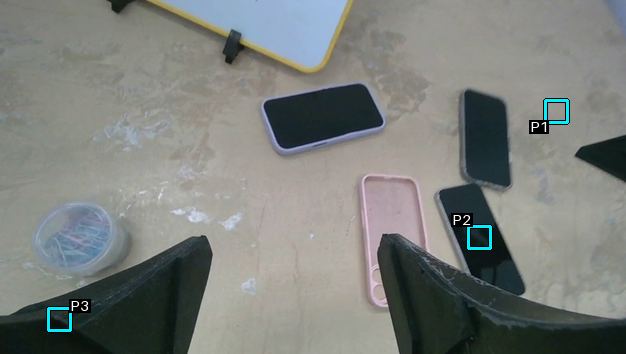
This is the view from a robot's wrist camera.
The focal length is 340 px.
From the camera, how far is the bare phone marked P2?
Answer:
about 415 millimeters
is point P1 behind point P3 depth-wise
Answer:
yes
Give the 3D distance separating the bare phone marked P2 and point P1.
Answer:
about 289 millimeters
